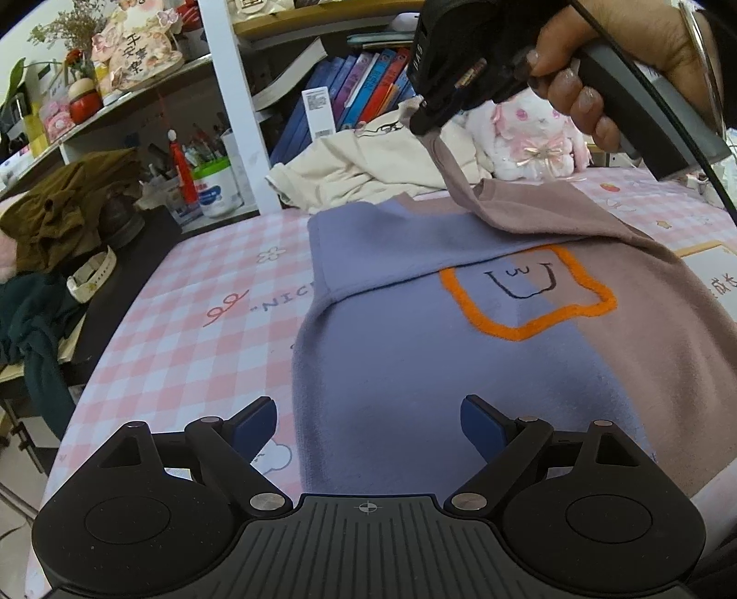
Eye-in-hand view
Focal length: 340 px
By my estimate, the pale wristwatch at (x=90, y=279) is 37 cm from the camera.
By my estimate, the point at (x=569, y=167) is 47 cm from the camera.
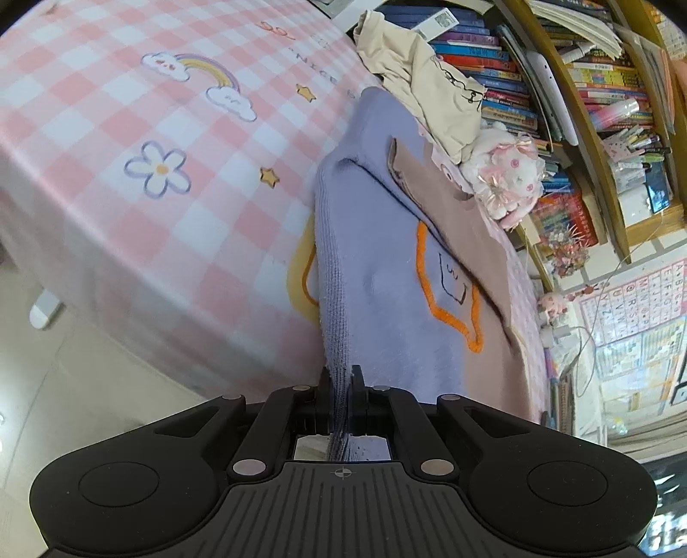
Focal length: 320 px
By my estimate, the bookshelf at (x=579, y=86) is 45 cm from the camera.
By my estimate, the point at (x=457, y=67) is 52 cm from the camera.
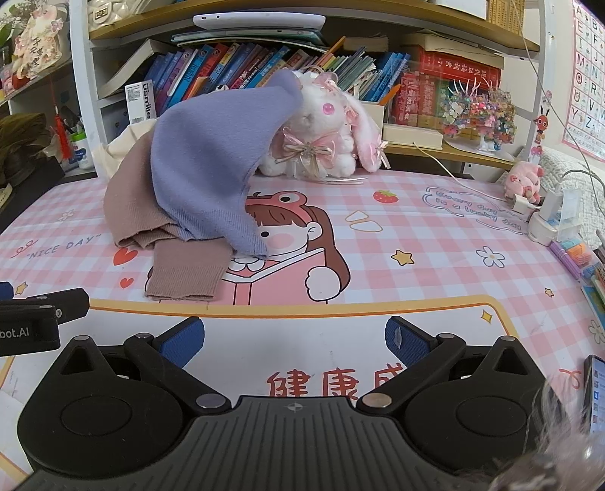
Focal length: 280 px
By my estimate, the lilac knit at (x=212, y=162) is 30 cm from the camera.
By my estimate, the white plush rabbit at (x=325, y=132) is 39 cm from the camera.
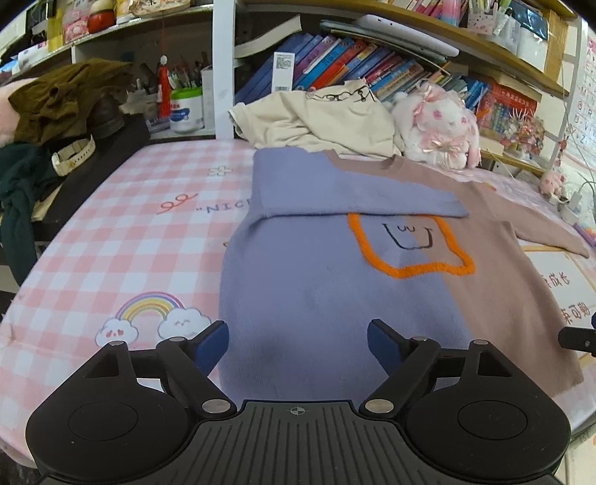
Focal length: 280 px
By my estimate, the pink checked cover at (x=123, y=239) is 28 cm from the camera.
By my estimate, the sweater at (x=335, y=284) is 24 cm from the camera.
